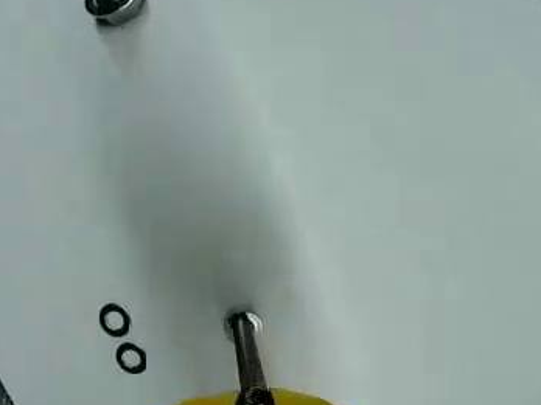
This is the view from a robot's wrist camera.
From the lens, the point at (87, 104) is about 6.4 in away.
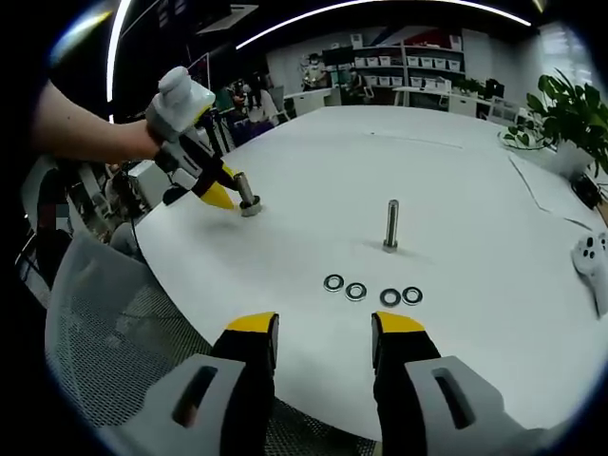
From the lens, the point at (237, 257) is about 9.5 in away.
